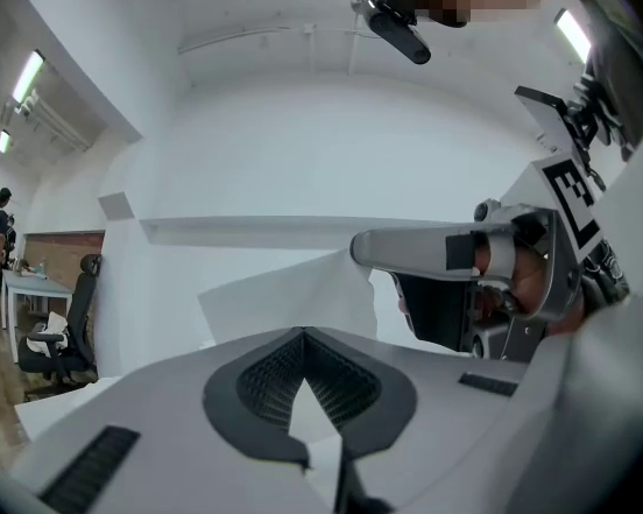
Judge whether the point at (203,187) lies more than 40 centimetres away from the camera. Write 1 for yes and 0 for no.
1
